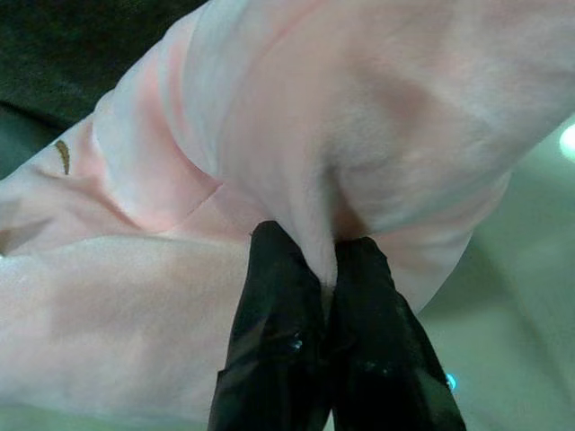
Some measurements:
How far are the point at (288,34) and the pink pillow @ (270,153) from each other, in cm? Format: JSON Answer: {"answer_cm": 2.1}
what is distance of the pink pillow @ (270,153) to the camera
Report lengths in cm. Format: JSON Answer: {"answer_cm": 6.6}
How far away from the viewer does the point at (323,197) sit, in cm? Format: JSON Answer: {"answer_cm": 6.4}
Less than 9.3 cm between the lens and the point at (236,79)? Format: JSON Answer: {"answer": true}
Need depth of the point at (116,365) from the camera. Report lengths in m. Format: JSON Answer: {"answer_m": 0.109}
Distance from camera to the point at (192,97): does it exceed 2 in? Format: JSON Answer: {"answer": true}
